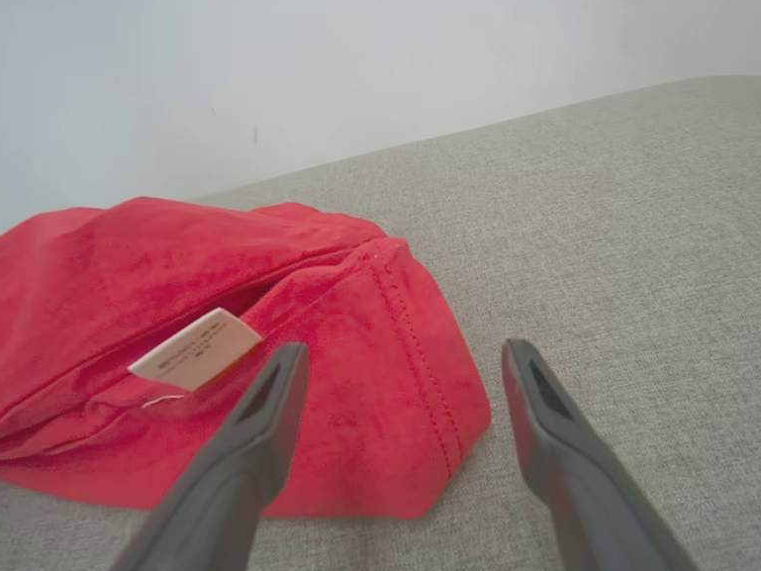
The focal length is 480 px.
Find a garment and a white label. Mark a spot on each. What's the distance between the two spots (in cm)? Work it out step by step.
Garment: at (36, 325), depth ≈ 17.0 cm
White label: at (194, 350), depth ≈ 14.8 cm
Offset in the image plane ≈ 7.0 cm
Depth offset = 17.0 - 14.8 = 2.2 cm
Straight-line distance = √(offset in the image plane² + depth offset²) = √(7.0² + 2.2²) = 7.3 cm
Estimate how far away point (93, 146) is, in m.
0.55
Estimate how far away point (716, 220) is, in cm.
22.5
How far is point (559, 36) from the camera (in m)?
0.53
